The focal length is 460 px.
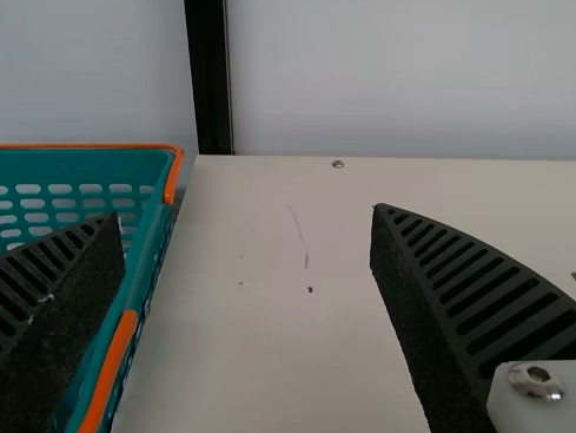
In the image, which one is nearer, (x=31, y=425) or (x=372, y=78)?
(x=31, y=425)

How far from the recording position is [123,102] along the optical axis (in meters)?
0.567

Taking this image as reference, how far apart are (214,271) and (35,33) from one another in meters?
0.357

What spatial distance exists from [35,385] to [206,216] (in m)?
0.388

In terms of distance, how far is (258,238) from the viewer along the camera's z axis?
1.474ft

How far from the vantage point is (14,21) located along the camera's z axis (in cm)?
51.0

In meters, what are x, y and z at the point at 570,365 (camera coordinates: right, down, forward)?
(0.043, 0.023, 0.070)

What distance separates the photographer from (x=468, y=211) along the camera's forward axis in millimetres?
488

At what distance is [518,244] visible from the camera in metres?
0.451

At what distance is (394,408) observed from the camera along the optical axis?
31.8cm

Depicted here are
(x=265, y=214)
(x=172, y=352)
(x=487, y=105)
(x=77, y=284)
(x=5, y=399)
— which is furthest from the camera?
(x=487, y=105)

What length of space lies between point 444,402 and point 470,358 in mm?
12

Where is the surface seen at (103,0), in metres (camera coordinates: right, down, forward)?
(-0.203, -0.236, 0.496)

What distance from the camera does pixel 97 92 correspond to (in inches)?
22.04

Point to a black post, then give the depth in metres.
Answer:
(210, 57), 0.503 metres

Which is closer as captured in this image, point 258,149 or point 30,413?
point 30,413

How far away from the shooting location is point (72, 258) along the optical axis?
0.352 feet

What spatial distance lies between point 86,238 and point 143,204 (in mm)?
418
